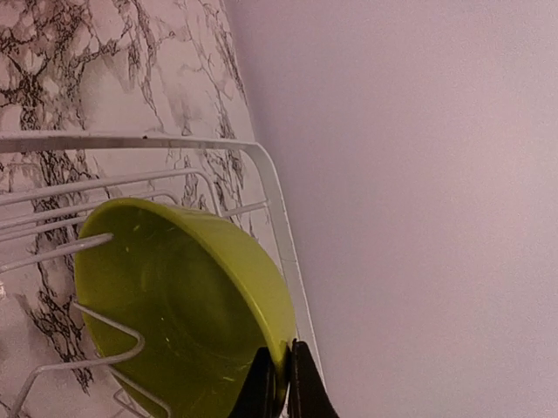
distance from camera to the point at (31, 127)? Answer in a sentence.

As far as I can tell, the point at (31, 127) is 14 centimetres from the camera.

checking depth order, the point at (494, 397) or the point at (155, 236) nearer the camera? Answer in a sentence.

Of the point at (155, 236) and the point at (494, 397), the one nearer the lens is the point at (155, 236).

How far off is the point at (33, 337) from whoever took this picture? Answer in a sentence.

In this image, the depth of the point at (33, 337) is roughly 12 centimetres.

Could you estimate how far the point at (241, 95) is from the camera? Answer in a sentence.

In camera coordinates, the point at (241, 95) has a depth of 41 centimetres.

